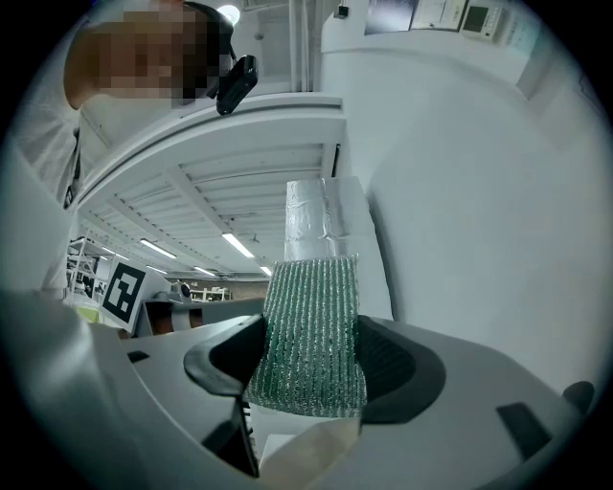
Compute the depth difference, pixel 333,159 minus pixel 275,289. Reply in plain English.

Pixel 333,159 sits 1.23 metres further back.

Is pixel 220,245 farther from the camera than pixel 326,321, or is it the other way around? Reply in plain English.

Pixel 220,245, I'd say.

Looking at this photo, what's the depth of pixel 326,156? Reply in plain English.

About 1.32 metres.

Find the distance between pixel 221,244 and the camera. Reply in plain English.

Roughly 3.30 metres.

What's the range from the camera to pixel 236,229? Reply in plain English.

Its depth is about 2.74 metres.

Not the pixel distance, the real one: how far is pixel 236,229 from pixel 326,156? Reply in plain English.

That's roughly 2.24 metres.

